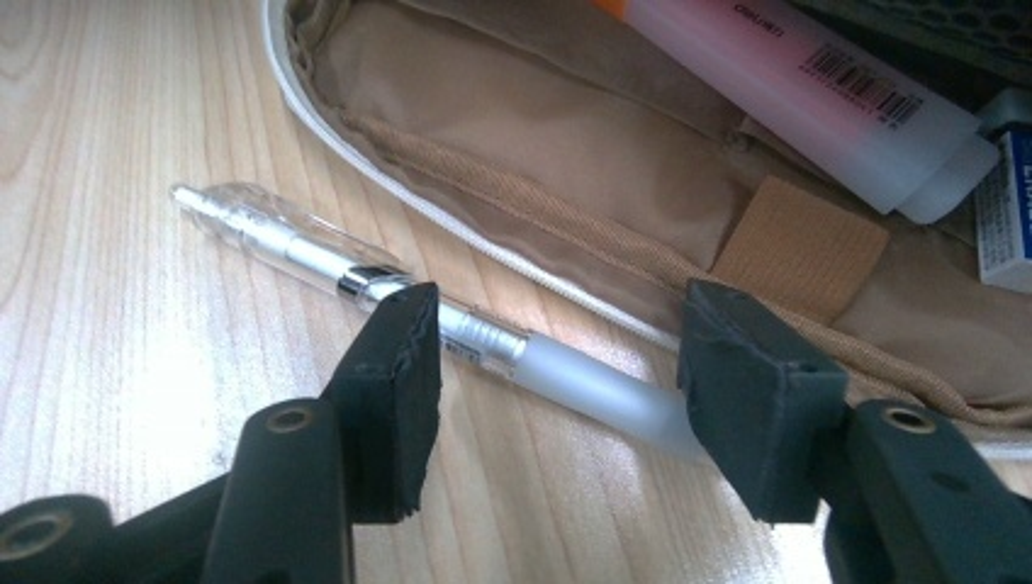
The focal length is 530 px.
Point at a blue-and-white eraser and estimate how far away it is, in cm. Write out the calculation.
Pixel: (1004, 208)
Edge pixels: (1002, 135), (1002, 288)
Apparent size = 288 - 135 = 153 px
True size: about 3.1 cm
Distance from the camera = focal length * true size / apparent size = 530 * 3.1 / 153 = 10.7 cm
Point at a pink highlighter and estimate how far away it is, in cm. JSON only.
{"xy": [804, 83], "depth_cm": 10.7}
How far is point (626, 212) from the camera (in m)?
0.12
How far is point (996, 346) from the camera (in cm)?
10.4
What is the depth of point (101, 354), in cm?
12.5
